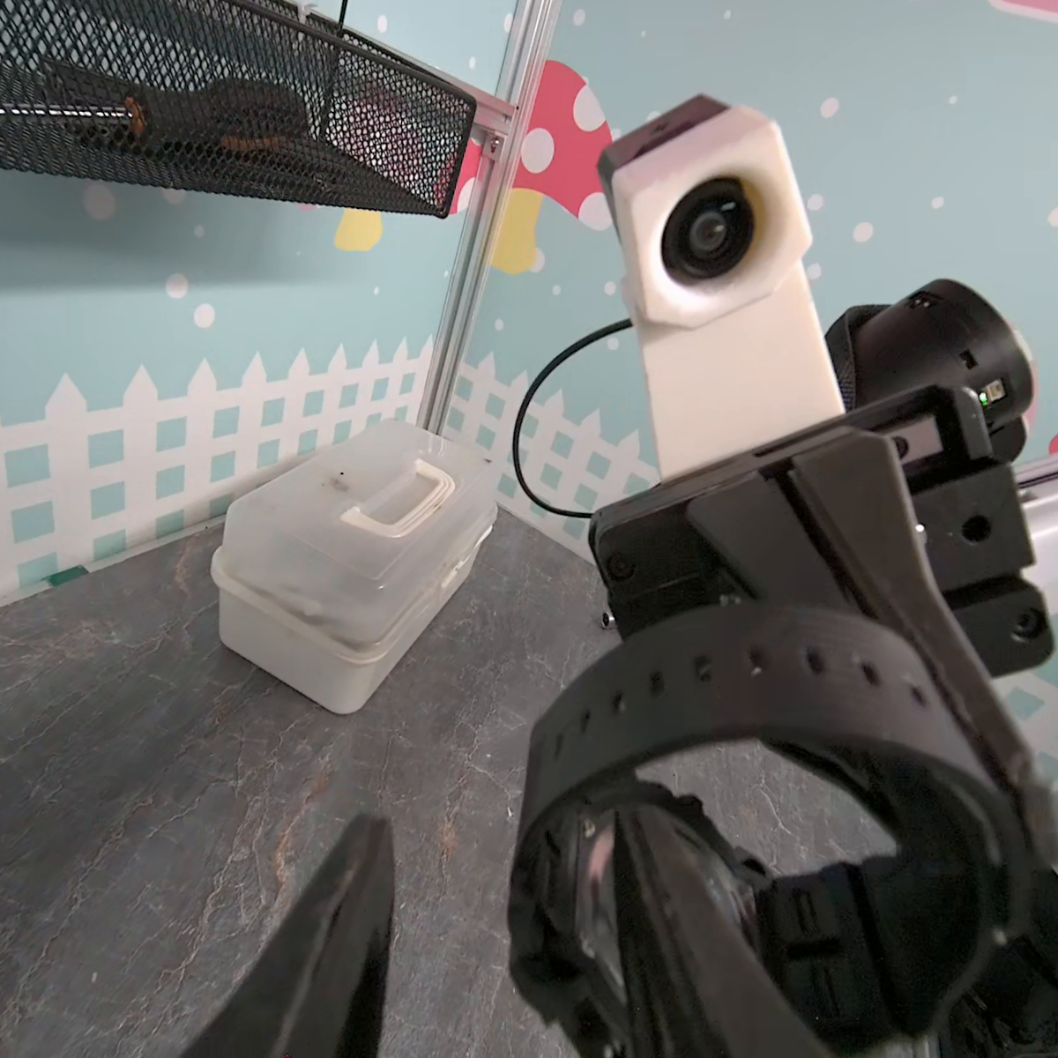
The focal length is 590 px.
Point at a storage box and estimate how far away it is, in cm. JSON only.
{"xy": [348, 548], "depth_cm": 44.3}
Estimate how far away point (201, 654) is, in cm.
48.3
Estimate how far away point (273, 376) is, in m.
0.65
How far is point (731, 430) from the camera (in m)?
0.15
